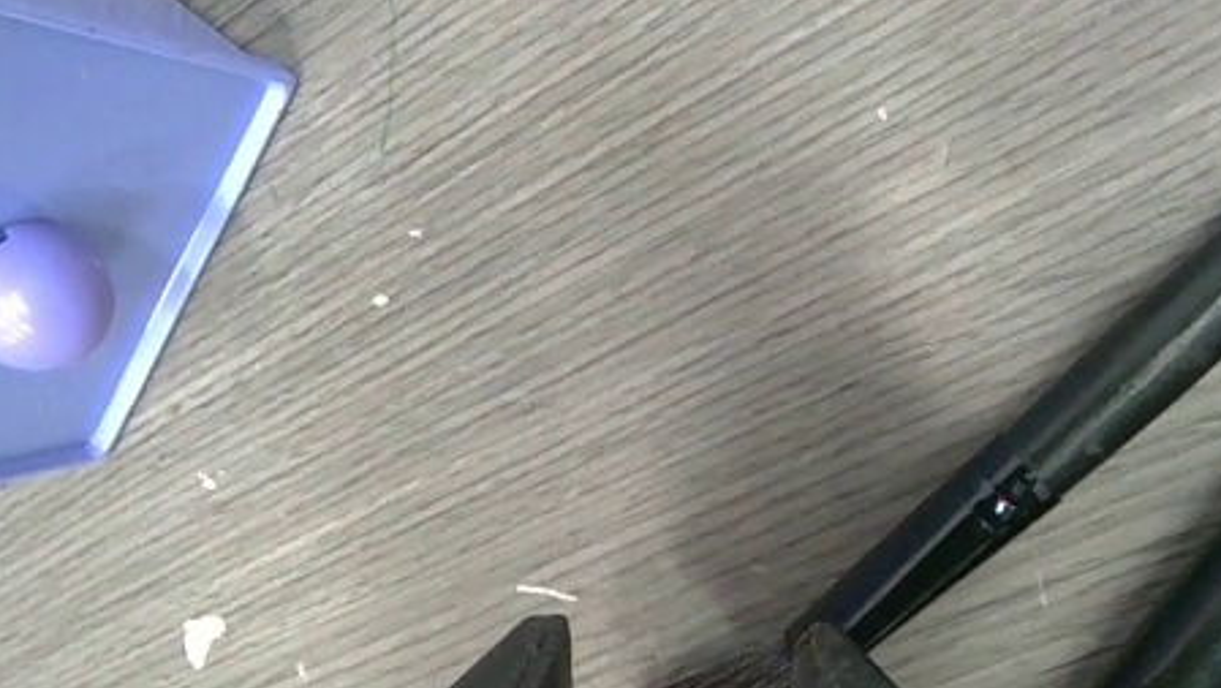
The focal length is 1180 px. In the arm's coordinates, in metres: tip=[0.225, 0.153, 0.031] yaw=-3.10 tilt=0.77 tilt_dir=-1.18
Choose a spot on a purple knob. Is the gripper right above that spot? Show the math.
Purple knob: at (28, 286)
Where the gripper would land: (726, 608)
Offset right in the image ≈ -0.077 m
Offset up in the image ≈ 0.045 m
Image right, in the arm's axes = (cos(yaw), sin(yaw)) = (cos(-3.10), sin(-3.10)) = (-0.999, -0.042)
Image up, in the arm's axes = (-sin(yaw), cos(yaw)) = (0.042, -0.999)
Move = offset right × image right + offset up × image up = -0.077 × (-0.999, -0.042) + 0.045 × (0.042, -0.999) = (0.079, -0.042) m
New position = tip + move = (0.225, 0.153) + (0.079, -0.042) = (0.304, 0.111) m
Distance to move = √(0.079² + (-0.042)²) = 0.089 m
Lined up (within 0.02 m)? 0.089 ≥ 0.02, so no
